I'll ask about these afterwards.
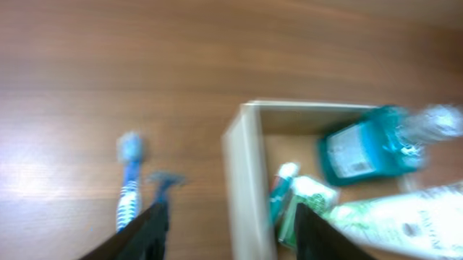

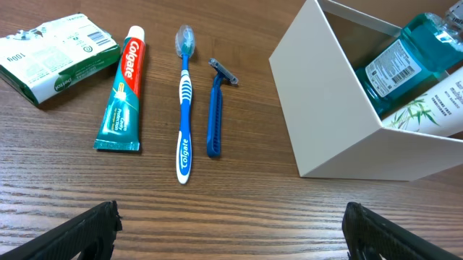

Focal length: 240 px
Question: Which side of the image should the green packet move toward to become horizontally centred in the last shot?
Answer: right

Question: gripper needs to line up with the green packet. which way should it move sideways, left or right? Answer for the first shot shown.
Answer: right

